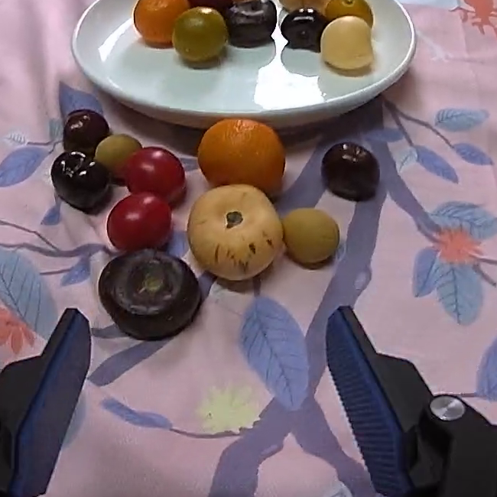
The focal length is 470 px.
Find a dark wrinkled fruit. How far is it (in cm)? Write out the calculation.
Location: (351, 169)
Edges: (322, 163), (379, 179)
Size in the image = √((379 - 322)² + (179 - 163)²) = 59 px
Actual size ≈ 3.2 cm
Distance from the camera = focal length × actual size / size in the image = 470 × 3.2 / 59 = 25.5 cm
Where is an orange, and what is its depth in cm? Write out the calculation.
Location: (240, 151)
Edges: (199, 147), (285, 161)
Size in the image = √((285 - 199)² + (161 - 147)²) = 87 px
Actual size ≈ 4.4 cm
Distance from the camera = focal length × actual size / size in the image = 470 × 4.4 / 87 = 23.8 cm
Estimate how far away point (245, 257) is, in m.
0.200
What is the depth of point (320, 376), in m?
0.184
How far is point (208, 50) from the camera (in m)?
0.316
